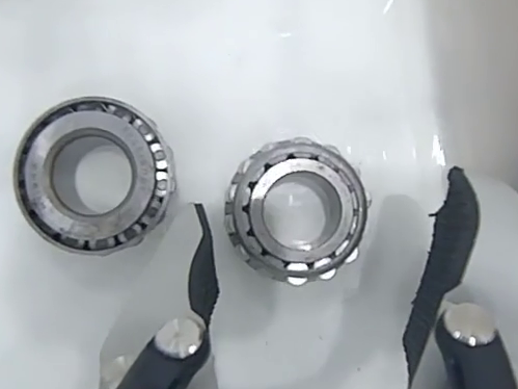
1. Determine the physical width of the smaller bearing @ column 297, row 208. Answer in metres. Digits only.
0.04
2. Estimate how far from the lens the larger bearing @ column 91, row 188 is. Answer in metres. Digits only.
0.13
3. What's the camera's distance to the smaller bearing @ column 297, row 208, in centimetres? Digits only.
13
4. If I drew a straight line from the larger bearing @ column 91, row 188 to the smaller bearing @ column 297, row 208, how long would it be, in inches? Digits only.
2
